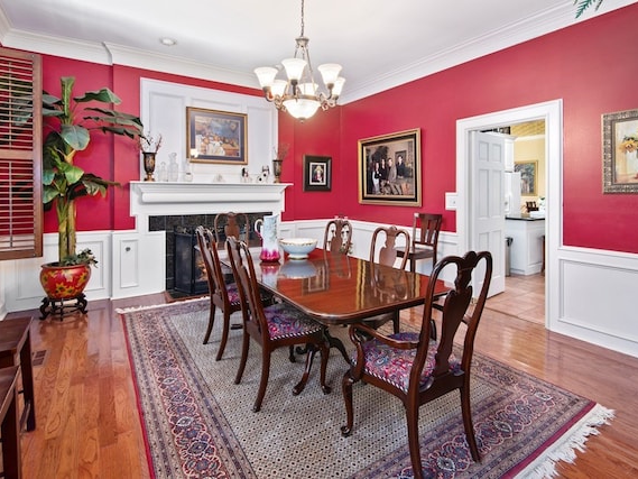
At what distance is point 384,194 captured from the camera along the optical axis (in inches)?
212

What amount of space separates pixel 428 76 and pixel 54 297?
468 cm

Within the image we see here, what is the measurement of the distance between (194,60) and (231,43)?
31.7 inches

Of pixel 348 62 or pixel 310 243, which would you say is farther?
pixel 348 62

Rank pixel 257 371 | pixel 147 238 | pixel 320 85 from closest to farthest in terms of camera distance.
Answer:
1. pixel 257 371
2. pixel 147 238
3. pixel 320 85

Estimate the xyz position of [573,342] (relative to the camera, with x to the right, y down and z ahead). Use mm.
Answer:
(2122, 860, 3230)

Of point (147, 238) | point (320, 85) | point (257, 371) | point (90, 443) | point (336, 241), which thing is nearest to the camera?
point (90, 443)

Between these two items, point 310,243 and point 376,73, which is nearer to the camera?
point 310,243

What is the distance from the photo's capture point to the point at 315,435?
1.98 metres

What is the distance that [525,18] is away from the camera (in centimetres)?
346

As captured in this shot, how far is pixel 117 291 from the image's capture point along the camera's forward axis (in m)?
4.52

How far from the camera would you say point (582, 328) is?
129 inches

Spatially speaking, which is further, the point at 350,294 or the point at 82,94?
the point at 82,94

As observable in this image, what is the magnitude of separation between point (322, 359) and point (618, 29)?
10.9ft

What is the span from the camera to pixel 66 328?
357cm

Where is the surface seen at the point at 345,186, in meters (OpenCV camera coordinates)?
(0.43, -0.83, 6.12)

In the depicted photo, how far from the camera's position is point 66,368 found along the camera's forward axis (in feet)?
9.02

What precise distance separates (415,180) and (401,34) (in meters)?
1.69

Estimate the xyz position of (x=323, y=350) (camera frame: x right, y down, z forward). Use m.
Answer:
(0.03, 0.66, 2.32)

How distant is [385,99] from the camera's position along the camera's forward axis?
525 centimetres

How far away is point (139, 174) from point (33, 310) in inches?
71.8

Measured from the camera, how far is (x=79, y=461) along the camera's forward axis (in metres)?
1.80

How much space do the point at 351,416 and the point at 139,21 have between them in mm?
3857
